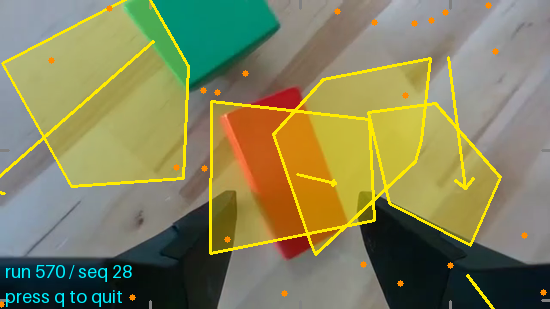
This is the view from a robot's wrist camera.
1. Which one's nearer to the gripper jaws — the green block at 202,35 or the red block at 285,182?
the red block
